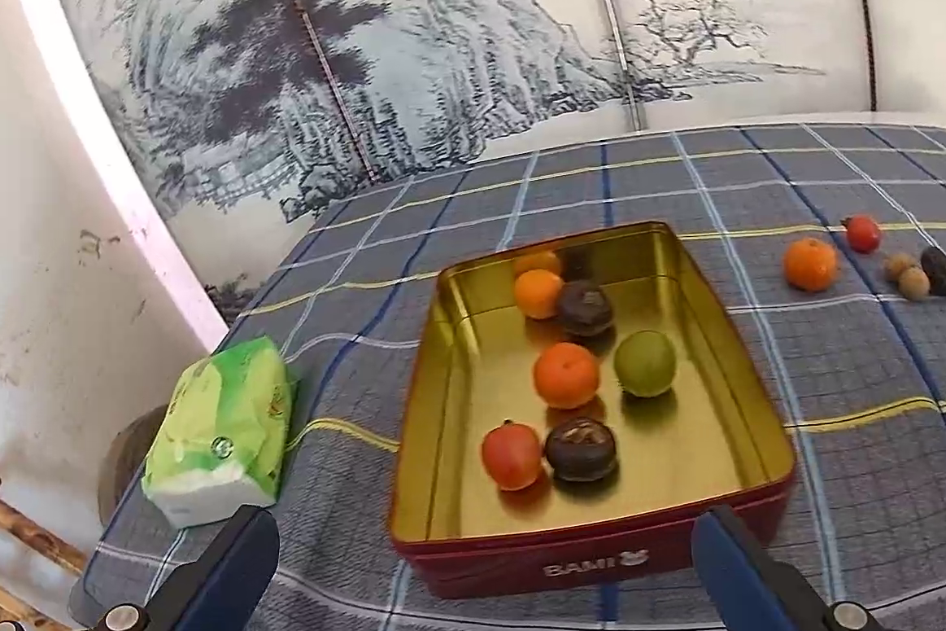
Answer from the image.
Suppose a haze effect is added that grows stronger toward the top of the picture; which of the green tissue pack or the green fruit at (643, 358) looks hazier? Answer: the green fruit
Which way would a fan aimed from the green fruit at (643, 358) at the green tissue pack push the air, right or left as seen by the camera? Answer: left
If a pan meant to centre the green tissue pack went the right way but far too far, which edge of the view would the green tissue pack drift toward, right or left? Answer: right
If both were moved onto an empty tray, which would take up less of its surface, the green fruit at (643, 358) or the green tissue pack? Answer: the green fruit
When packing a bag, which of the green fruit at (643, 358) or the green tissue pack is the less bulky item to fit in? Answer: the green fruit
